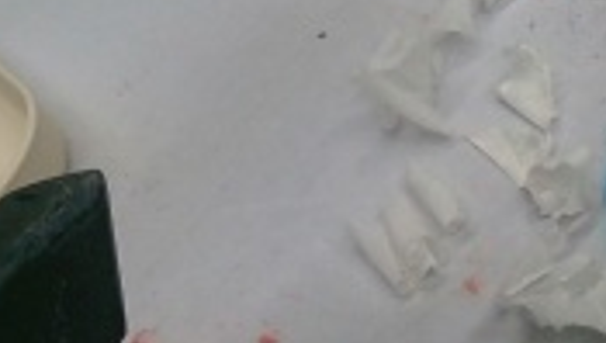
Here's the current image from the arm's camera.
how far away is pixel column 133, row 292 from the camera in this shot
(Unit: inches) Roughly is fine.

~7 in

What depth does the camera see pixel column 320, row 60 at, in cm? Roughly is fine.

~22 cm

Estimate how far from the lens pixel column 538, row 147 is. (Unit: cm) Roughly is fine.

~17 cm

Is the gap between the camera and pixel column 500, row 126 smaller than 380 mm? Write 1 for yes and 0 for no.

1

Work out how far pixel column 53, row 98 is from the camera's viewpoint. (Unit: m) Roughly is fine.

~0.25 m

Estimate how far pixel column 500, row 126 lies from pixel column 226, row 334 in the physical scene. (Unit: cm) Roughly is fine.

~8 cm

